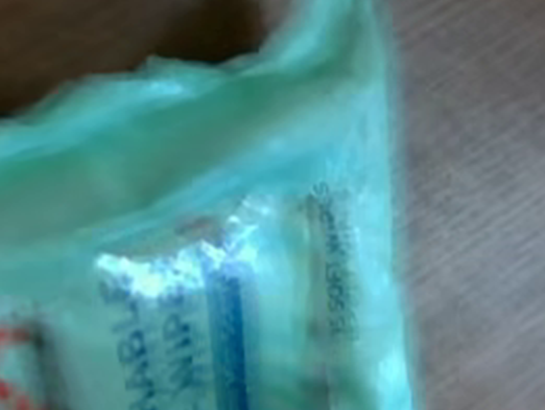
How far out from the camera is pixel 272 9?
0.110 metres

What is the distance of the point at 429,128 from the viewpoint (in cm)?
12.8

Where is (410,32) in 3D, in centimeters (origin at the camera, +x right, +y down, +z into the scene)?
(2.4, -3.0, 12.3)

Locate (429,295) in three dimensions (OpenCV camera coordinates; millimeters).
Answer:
(29, 17, 134)

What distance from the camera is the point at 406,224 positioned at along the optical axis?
128 millimetres

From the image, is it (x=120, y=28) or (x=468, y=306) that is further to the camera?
(x=468, y=306)

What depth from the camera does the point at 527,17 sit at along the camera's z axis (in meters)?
0.134

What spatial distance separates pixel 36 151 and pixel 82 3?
2.8 centimetres

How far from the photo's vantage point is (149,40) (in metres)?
0.102

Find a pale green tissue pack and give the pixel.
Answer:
(149, 264)

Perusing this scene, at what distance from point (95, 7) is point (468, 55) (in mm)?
69

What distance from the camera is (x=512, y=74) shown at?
0.134 meters

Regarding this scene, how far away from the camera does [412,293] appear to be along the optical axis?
13.1cm

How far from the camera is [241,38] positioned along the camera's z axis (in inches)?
4.28

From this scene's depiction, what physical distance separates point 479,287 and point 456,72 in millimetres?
42
